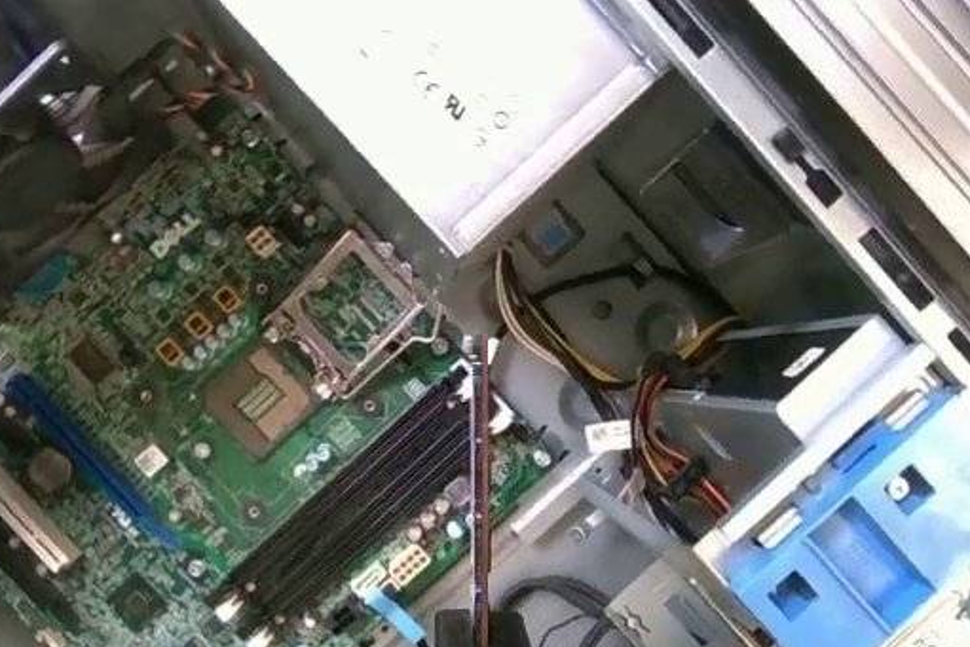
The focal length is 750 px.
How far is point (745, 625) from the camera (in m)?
0.243
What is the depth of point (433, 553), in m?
0.359
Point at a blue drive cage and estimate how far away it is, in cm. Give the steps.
Location: (855, 545)
Endpoints: (822, 469), (933, 593)
Span in the image = sqrt((933 - 822)^2 + (593 - 469)^2) = 166 px
Physical span: about 4.5 cm
Distance = focal length * physical span / span in the image = 750 * 4.5 / 166 = 20.3 cm
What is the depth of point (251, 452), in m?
0.355
